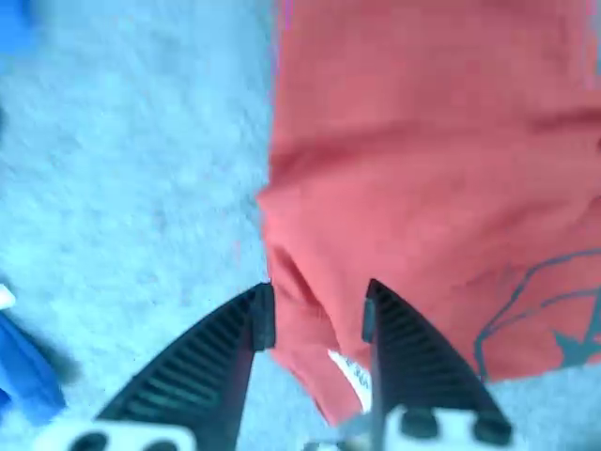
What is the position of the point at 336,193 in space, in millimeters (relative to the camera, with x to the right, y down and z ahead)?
(17, -11, 163)

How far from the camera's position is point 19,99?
5.73 inches

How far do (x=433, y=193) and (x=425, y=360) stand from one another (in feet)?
0.280

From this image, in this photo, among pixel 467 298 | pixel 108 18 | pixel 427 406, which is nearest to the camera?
pixel 427 406

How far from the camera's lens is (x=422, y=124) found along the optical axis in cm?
15.7

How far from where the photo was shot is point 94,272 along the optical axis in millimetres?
177

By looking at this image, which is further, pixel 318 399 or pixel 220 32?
pixel 318 399

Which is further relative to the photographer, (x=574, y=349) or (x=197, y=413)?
(x=574, y=349)

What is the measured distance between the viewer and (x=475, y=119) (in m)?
0.157

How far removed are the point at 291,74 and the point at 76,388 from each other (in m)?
0.181

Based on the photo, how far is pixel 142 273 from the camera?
0.180m

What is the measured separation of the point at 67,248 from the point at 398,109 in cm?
14.0

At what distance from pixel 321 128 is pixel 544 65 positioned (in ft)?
0.257

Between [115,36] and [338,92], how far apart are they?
0.247 feet

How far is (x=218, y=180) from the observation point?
166mm

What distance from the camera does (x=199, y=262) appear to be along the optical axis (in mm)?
184

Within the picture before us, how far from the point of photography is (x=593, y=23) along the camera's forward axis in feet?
0.452

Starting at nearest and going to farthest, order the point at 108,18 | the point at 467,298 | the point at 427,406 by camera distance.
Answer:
the point at 427,406 → the point at 108,18 → the point at 467,298

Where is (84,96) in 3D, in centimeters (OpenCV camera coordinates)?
(-7.0, -4.2, 14.5)

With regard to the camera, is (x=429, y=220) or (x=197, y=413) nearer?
(x=197, y=413)

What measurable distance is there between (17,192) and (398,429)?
157 millimetres

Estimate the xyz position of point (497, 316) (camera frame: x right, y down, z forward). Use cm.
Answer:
(9.2, 4.2, 19.4)

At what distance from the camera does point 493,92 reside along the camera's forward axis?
0.152 m
